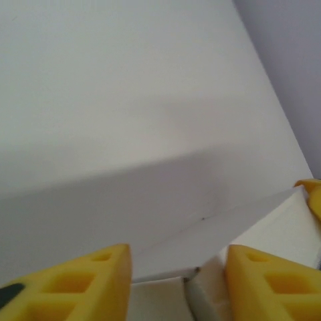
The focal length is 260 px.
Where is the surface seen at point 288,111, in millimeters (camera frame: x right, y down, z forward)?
(316, -120, 623)

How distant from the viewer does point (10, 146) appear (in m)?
0.155

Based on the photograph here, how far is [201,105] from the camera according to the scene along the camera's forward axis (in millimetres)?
320

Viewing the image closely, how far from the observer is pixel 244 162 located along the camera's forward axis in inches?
13.69

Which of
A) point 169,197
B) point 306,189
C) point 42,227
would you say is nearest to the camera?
point 42,227

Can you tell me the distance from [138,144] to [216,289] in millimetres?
154

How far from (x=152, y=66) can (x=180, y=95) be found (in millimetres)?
44

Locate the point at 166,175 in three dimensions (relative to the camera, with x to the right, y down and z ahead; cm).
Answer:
(0.6, 1.3, 23.6)

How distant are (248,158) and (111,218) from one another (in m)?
0.242

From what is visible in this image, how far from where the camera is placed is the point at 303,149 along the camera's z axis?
2.049 ft

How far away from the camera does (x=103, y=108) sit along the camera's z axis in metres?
0.212

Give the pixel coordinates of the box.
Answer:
(194,244)

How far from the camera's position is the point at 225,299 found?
87 millimetres

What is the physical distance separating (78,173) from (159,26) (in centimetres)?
22.1

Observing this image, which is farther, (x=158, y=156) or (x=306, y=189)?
(x=158, y=156)

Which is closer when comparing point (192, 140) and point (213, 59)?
point (192, 140)

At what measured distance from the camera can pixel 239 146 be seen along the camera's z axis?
0.353 m

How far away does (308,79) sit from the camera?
0.581 m
